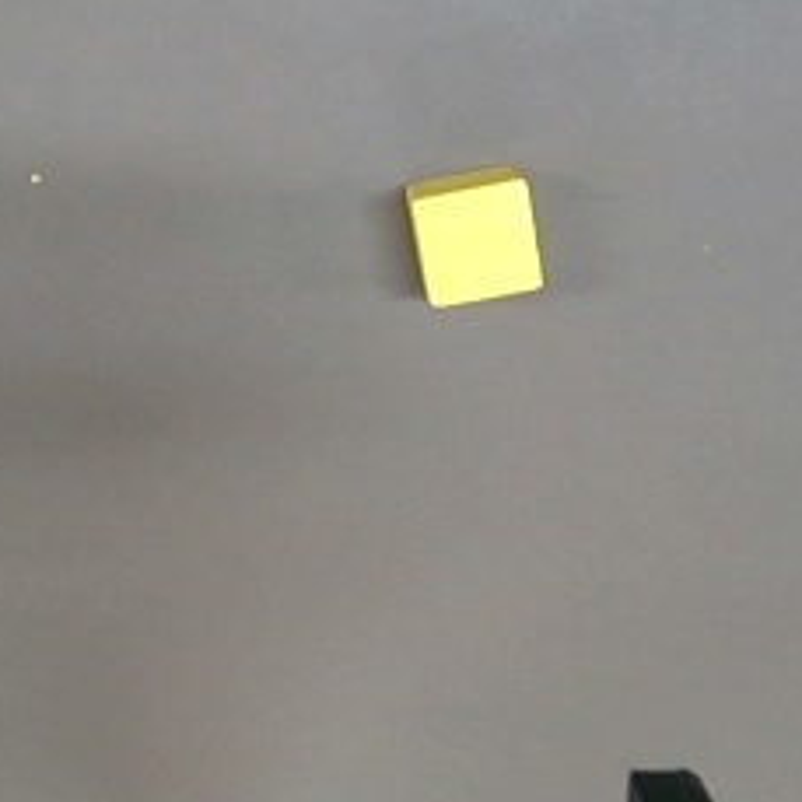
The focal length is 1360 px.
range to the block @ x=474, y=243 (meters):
0.58
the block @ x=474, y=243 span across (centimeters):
5
